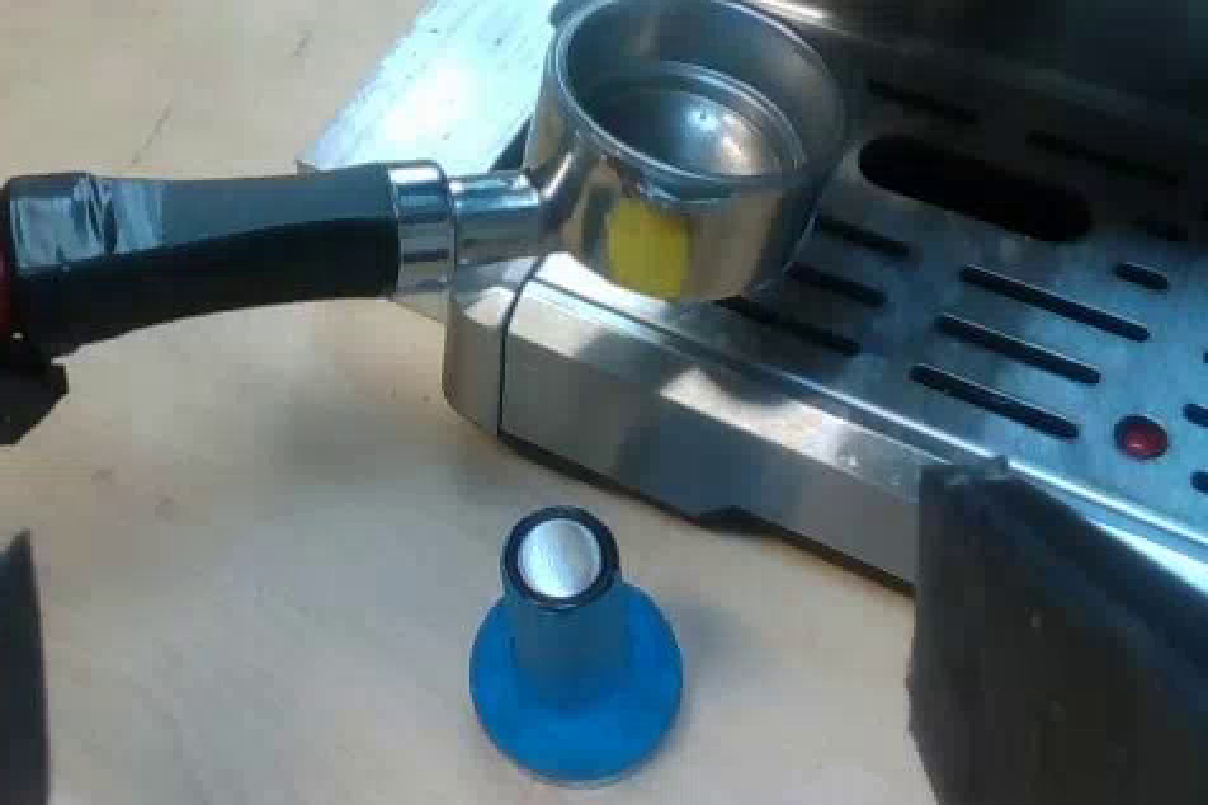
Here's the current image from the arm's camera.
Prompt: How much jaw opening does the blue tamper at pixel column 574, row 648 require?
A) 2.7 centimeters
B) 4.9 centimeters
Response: B)

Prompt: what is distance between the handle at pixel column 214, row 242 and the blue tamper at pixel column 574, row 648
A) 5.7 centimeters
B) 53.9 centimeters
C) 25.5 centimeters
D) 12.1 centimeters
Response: D)

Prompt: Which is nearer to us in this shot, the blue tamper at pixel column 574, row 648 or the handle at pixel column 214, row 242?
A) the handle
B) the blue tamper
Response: A)

